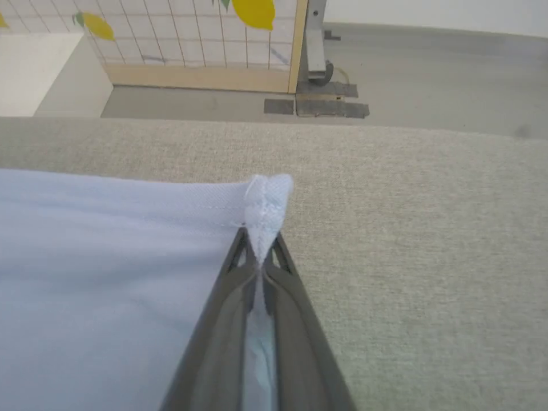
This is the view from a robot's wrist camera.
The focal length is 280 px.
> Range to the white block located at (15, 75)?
I'd say 514 mm.
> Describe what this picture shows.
A gripper with dark fingers pinches the corner of a pale cloth over a grey-beige surface, with a white block and a lemon-patterned panel in the background.
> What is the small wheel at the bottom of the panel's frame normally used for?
rolling the panel around
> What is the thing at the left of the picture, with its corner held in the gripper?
a pale bluish-white cloth
